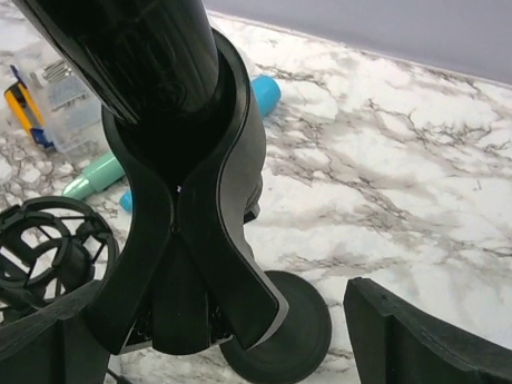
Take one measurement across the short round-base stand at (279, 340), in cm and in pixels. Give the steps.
Real size ≈ 10.9 cm
Endpoints: (253, 382), (313, 287)
Size in the image = √((313 - 253)² + (382 - 287)²) = 112 px
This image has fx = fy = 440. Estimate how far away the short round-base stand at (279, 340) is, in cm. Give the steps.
Distance = focal length · real size / size in the image = 440 · 10.9 / 112 = 42.8 cm
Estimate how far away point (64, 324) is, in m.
0.104
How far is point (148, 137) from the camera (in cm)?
11.7
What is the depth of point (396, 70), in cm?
57.4
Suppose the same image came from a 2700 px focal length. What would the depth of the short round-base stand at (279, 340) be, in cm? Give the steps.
Distance = focal length · real size / size in the image = 2700 · 10.9 / 112 = 262.8 cm
